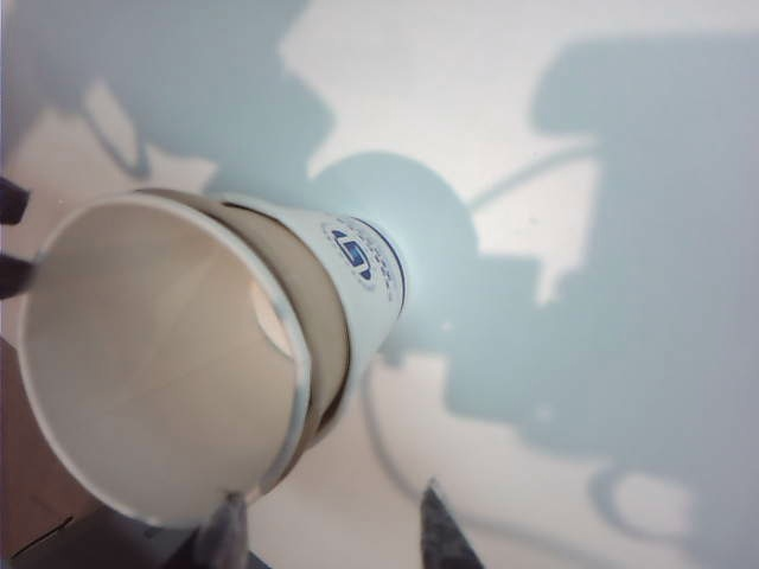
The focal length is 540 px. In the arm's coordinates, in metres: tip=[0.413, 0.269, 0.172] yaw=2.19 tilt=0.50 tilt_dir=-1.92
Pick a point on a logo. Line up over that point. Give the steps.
Logo: pixel (358, 254)
Where the gripper would land: (461, 337)
Offset right in the picture: about -0.020 m
Offset up in the picture: about 0.036 m
Picture right, in the arm's axes = (cos(yaw), sin(yaw)) = (cos(2.19), sin(2.19)) = (-0.580, 0.814)
Picture up, in the arm's axes = (-sin(yaw), cos(yaw)) = (-0.814, -0.580)
Move = offset right * picture right + offset up * picture up = -0.020 * (-0.580, 0.814) + 0.036 * (-0.814, -0.580) = (-0.018, -0.037) m
New position = tip + move = (0.413, 0.269) + (-0.018, -0.037) = (0.395, 0.232) m
Length of the move = sqrt((-0.018)^2 + (-0.037)^2) = 0.041 m
Lined up before moving (within 0.02 m)? 0.041 >= 0.02, so no
